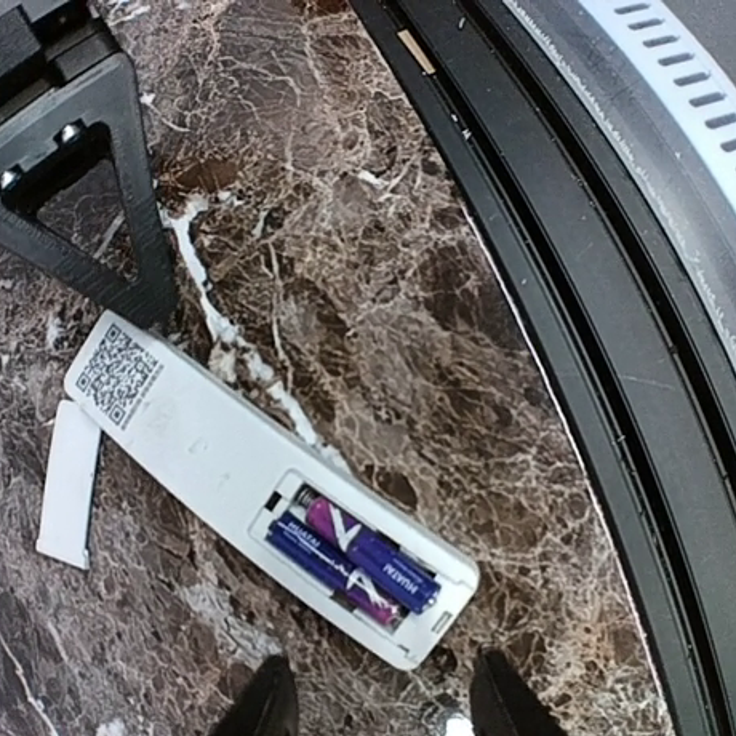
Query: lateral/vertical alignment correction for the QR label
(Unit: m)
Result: left: 0.085 and up: 0.024
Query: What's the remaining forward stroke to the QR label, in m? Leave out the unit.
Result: 0.091
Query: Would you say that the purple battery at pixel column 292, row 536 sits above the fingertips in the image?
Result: yes
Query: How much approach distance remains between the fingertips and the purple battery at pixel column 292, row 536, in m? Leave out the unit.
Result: 0.055
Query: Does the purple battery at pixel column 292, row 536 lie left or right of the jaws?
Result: left
